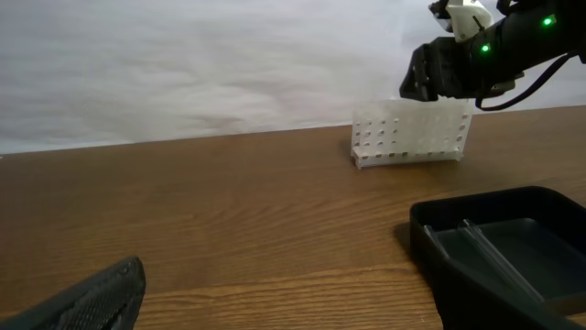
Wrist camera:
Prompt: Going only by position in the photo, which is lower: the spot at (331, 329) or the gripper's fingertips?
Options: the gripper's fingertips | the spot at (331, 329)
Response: the spot at (331, 329)

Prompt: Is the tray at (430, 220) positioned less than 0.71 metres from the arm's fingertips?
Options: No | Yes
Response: Yes

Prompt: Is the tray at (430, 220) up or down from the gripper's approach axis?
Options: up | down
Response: down

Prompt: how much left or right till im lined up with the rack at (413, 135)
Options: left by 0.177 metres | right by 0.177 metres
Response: right by 0.177 metres

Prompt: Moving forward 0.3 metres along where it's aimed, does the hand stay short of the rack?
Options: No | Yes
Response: Yes

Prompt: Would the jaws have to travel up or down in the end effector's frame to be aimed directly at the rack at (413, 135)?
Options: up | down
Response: down

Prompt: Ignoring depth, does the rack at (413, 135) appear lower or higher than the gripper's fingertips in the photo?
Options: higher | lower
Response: higher

